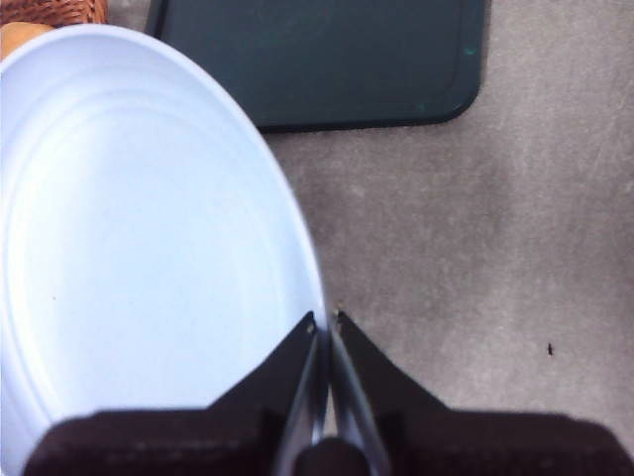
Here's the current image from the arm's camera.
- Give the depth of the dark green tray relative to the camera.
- ~12.3 inches
